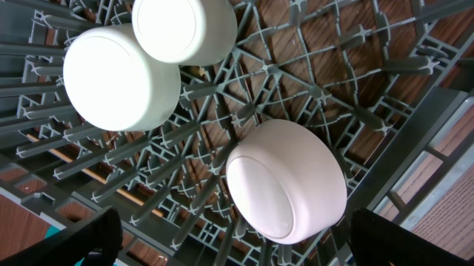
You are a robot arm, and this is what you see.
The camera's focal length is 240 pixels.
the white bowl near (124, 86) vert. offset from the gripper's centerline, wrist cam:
1.8 cm up
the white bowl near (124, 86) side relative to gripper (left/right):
Left
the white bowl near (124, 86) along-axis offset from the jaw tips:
14.6 cm
